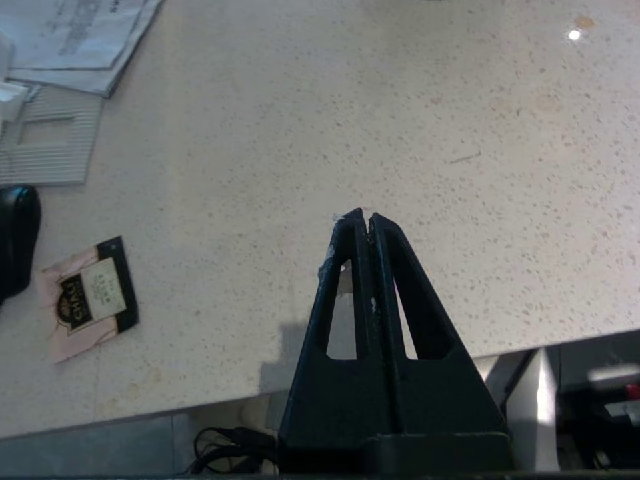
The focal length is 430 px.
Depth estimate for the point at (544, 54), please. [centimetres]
approx. 35.4 cm

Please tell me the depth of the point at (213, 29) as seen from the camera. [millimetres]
approx. 457 mm

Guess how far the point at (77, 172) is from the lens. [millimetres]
approx. 452 mm

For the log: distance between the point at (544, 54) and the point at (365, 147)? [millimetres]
approx. 167 mm

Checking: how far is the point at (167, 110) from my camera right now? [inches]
approx. 17.5 in

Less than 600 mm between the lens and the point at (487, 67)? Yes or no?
yes

